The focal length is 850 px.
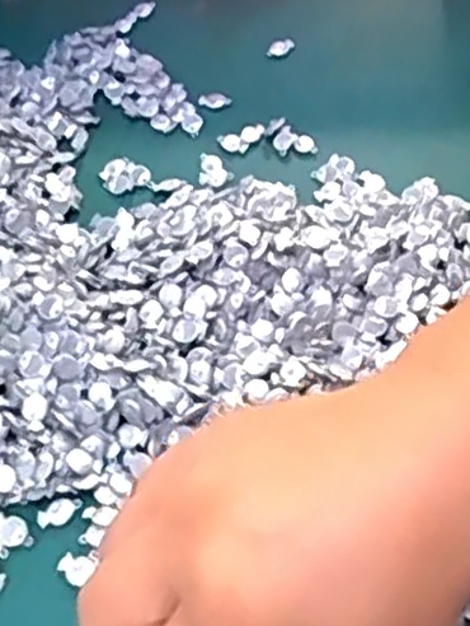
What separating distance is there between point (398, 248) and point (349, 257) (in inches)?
0.72

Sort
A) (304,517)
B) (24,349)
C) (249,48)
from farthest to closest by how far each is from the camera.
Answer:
1. (249,48)
2. (24,349)
3. (304,517)

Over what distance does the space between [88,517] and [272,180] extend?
154 millimetres

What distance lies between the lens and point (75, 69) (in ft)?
1.264

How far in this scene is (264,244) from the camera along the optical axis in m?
0.315

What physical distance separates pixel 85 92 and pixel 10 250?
98 mm

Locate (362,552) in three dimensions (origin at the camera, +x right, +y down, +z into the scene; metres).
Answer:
(0.029, 0.053, 0.194)

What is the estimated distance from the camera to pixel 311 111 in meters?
0.372

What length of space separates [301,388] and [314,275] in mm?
47

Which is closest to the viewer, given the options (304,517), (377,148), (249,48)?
(304,517)

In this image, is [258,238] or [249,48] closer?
[258,238]

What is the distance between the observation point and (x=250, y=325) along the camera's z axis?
31.0cm

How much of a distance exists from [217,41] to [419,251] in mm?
155

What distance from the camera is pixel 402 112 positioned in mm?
371

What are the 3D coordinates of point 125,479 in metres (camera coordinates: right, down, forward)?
(-0.036, 0.054, 0.290)

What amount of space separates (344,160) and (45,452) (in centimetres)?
16.7

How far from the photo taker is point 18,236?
32.9cm

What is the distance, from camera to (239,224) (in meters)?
0.320

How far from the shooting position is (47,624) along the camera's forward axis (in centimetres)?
27.0

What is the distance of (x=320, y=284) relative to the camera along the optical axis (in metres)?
0.315

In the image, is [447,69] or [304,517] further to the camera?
[447,69]

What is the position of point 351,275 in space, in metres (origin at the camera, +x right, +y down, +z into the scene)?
(0.043, -0.014, 0.317)

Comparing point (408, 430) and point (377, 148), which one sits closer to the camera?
point (408, 430)
